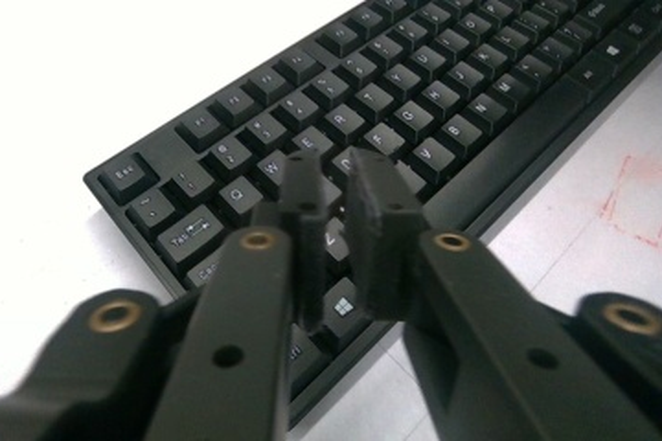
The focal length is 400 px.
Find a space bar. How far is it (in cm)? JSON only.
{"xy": [488, 175], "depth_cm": 16.2}
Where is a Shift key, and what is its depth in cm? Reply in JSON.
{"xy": [190, 239], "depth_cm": 14.6}
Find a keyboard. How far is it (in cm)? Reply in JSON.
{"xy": [458, 85], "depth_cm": 18.4}
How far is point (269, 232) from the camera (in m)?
0.074
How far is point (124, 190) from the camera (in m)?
0.155
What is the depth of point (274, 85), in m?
0.181
